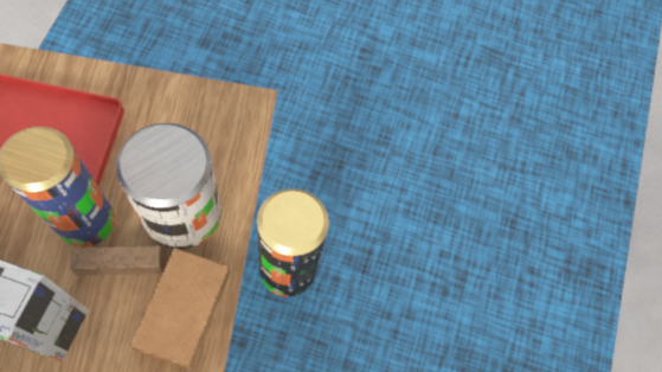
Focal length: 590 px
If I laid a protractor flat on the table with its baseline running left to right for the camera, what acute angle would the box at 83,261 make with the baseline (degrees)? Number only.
4
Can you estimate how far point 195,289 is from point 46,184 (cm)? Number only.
15
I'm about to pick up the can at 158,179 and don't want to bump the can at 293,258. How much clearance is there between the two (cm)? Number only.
5
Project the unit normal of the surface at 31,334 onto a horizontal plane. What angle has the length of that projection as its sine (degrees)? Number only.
90
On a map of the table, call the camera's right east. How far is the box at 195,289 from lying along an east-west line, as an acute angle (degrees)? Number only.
72
